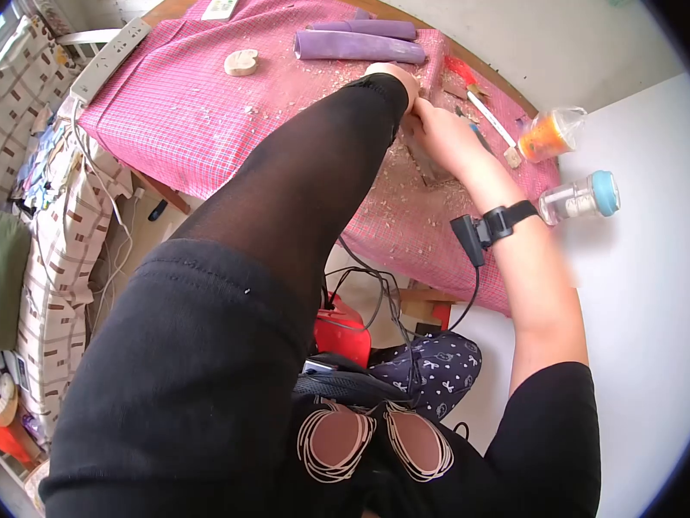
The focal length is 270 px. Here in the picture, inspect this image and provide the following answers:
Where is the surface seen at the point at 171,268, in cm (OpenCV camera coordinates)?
(-6.8, 0.4, 8.9)

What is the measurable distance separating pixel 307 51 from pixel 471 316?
2.985 feet

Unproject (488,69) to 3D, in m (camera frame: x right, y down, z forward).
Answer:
(0.392, -0.497, 0.491)

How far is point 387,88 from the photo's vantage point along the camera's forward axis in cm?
23.4

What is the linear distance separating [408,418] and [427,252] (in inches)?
8.50

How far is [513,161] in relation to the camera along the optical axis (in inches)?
17.22

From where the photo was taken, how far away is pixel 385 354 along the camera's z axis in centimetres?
76.5

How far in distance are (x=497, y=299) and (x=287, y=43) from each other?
0.573 m

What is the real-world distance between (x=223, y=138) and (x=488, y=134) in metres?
0.473

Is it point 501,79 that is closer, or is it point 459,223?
point 459,223

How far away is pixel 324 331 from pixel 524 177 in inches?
22.42

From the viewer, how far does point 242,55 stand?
0.289 meters

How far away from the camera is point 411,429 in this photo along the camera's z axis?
22.8cm

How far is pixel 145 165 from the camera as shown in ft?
0.983

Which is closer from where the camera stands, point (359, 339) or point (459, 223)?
point (459, 223)

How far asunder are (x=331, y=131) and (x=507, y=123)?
54.7 centimetres

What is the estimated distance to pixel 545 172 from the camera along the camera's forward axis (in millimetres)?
487

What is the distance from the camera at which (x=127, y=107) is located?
24.8 centimetres

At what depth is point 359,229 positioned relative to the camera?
1.103 feet

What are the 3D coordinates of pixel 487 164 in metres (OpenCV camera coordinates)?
(0.184, -0.119, 0.289)
